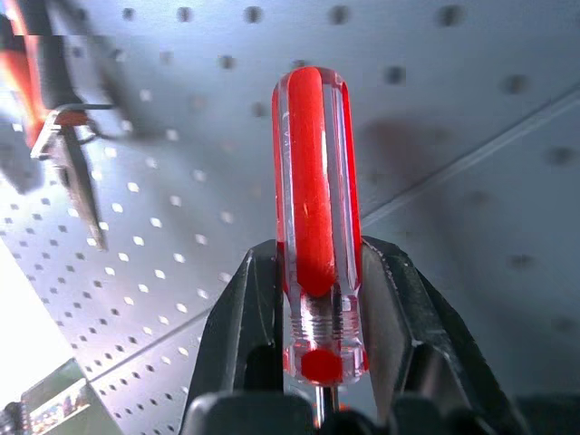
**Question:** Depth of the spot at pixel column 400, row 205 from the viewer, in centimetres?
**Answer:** 13.8

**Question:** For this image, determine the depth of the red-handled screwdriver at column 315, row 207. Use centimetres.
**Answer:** 9.2

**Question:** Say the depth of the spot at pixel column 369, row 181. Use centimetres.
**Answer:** 14.0

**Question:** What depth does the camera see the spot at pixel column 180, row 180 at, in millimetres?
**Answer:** 179

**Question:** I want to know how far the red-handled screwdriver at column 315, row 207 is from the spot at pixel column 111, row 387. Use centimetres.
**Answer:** 28.6

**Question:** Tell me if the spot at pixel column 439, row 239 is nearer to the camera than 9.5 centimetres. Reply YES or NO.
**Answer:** NO

